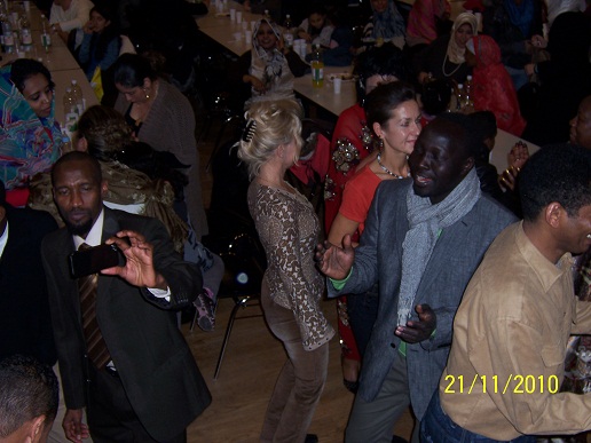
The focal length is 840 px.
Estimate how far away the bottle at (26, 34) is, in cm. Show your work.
Opposite edges: (22, 14), (28, 51)
Actual size ≈ 35.0 cm
Size in pixels = √((28 − 22)² + (51 − 14)²) = 37 px
Depth = focal length × actual size ÷ size in pixels = 840 × 35.0 ÷ 37 = 794.6 cm
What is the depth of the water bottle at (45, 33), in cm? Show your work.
Opposite edges: (43, 14), (47, 52)
Actual size ≈ 33.5 cm
Size in pixels = √((47 − 43)² + (52 − 14)²) = 38 px
Depth = focal length × actual size ÷ size in pixels = 840 × 33.5 ÷ 38 = 740.5 cm
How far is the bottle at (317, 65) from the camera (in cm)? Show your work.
Opposite edges: (316, 44), (317, 87)
Actual size ≈ 32.9 cm
Size in pixels = √((317 − 316)² + (87 − 44)²) = 43 px
Depth = focal length × actual size ÷ size in pixels = 840 × 32.9 ÷ 43 = 642.7 cm
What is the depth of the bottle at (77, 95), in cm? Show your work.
Opposite edges: (72, 79), (81, 114)
Actual size ≈ 23.9 cm
Size in pixels = √((81 − 72)² + (114 − 79)²) = 36 px
Depth = focal length × actual size ÷ size in pixels = 840 × 23.9 ÷ 36 = 557.7 cm
